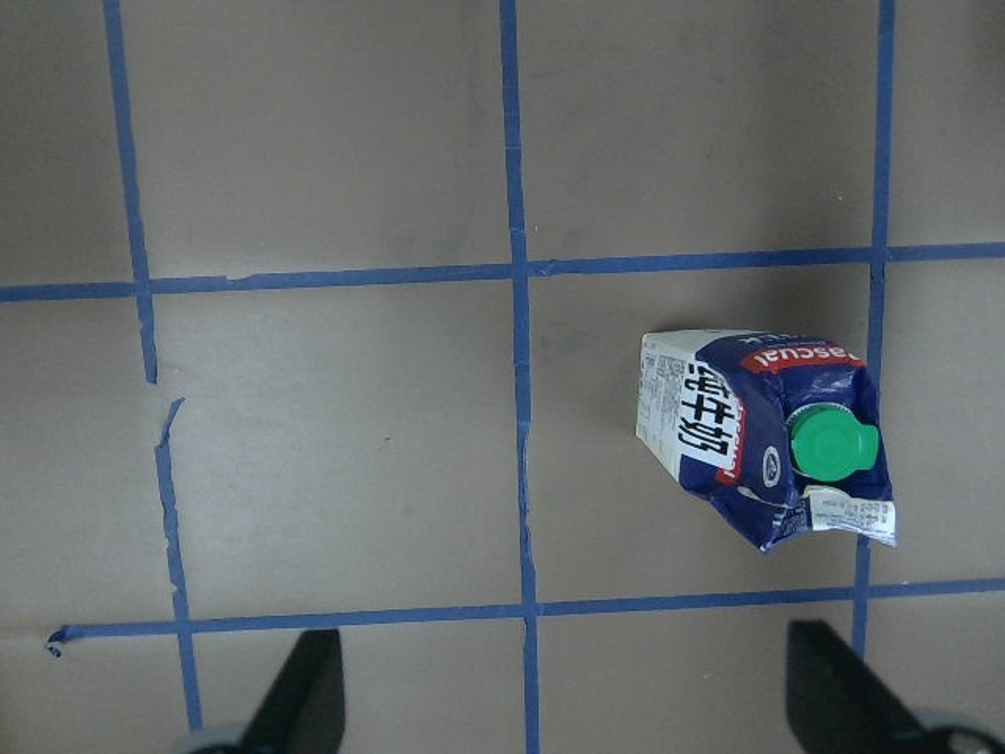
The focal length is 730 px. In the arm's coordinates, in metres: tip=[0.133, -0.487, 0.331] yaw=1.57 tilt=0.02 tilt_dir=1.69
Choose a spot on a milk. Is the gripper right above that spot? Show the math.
Milk: pixel (756, 432)
Going straight down, the gripper lands at: (514, 408)
Error right in the picture ≈ 0.105 m
Error up in the picture ≈ 0.012 m (as if seen from straight overhead; perspective puts the point's pixel below the landing spot)
Picture right, in the arm's axes = (cos(yaw), sin(yaw)) = (cos(1.57), sin(1.57)) = (0.001, 1.000)
Picture up, in the arm's axes = (-sin(yaw), cos(yaw)) = (-1.000, 0.001)
Move = error right · picture right + error up · picture up = 0.105 · (0.001, 1.000) + 0.012 · (-1.000, 0.001) = (-0.012, 0.105) m
Goal = tip + move = (0.133, -0.487) + (-0.012, 0.105) = (0.121, -0.382) m
Distance to move = √((-0.012)² + 0.105²) = 0.106 m
Lined up (within 0.02 m)? 0.106 ≥ 0.02, so no
